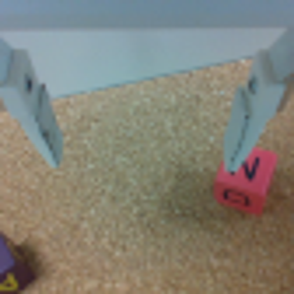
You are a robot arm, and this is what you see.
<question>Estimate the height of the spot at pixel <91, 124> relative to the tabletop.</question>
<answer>about 0 millimeters</answer>
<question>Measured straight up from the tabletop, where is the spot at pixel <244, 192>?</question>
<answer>about 29 millimeters</answer>
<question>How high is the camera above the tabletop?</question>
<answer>about 263 millimeters</answer>
